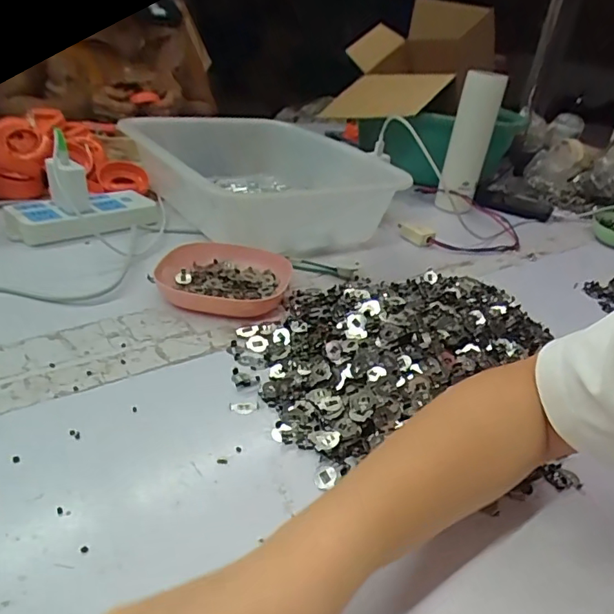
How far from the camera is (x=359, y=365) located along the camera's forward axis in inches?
16.09

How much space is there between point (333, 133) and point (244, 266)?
939 mm

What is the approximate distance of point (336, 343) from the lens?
0.443 m

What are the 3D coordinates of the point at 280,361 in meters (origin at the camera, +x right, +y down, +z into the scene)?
(-0.023, 0.048, 0.445)

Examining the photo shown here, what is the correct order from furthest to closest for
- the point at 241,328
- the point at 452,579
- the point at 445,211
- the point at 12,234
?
1. the point at 445,211
2. the point at 12,234
3. the point at 241,328
4. the point at 452,579

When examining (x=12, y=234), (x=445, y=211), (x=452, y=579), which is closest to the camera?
(x=452, y=579)

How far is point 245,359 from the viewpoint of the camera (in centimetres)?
45.6

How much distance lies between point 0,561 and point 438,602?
23.8cm

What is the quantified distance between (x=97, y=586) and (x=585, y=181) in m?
1.146

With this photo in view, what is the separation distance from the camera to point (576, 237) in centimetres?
90.4

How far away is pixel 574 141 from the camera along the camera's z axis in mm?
1299

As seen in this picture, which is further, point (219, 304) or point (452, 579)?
point (219, 304)

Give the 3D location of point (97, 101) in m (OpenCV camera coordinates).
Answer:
(-0.471, -0.456, 1.236)

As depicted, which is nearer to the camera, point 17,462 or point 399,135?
point 17,462

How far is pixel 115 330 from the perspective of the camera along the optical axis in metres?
0.479

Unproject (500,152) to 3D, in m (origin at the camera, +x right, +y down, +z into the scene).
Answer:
(0.394, -0.309, 1.081)

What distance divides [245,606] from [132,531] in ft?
0.467

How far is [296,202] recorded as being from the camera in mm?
604

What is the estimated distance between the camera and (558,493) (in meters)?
0.352

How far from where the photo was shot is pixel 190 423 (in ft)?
1.221

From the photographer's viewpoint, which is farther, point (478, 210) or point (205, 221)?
point (478, 210)

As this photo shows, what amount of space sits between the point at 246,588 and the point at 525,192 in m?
1.133

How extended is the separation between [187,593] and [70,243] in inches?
20.91
